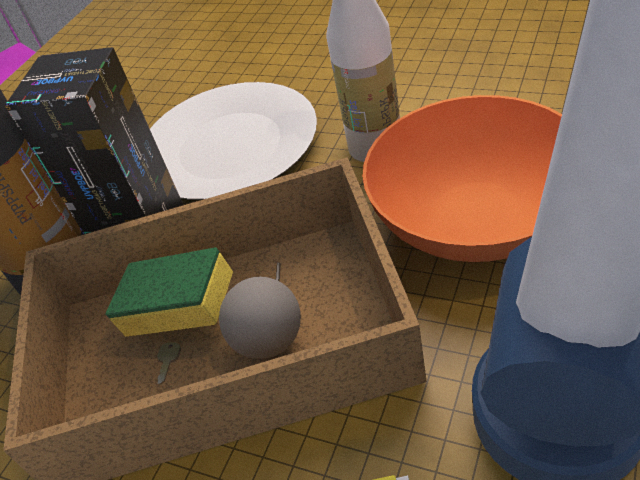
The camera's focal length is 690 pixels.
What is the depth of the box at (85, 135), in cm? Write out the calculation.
Real size: about 16.0 cm
Opposite edges: (49, 54), (124, 222)
Size in pixels = sqrt((124 - 49)^2 + (222 - 54)^2) = 184 px
Distance from the camera = focal length * real size / size in pixels = 690 * 16.0 / 184 = 60.0 cm
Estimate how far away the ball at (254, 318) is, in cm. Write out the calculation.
Real size: about 6.4 cm
Opposite edges: (219, 318), (300, 318)
Size in pixels = 300 - 219 = 81 px
Distance from the camera = focal length * real size / size in pixels = 690 * 6.4 / 81 = 54.5 cm
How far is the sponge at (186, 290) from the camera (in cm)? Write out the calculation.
Real size: about 10.0 cm
Opposite edges: (110, 303), (228, 283)
Size in pixels = sqrt((228 - 110)^2 + (303 - 283)^2) = 120 px
Distance from the camera = focal length * real size / size in pixels = 690 * 10.0 / 120 = 57.5 cm
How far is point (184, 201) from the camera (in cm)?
74.0
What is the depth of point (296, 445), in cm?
51.8
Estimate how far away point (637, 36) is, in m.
0.245
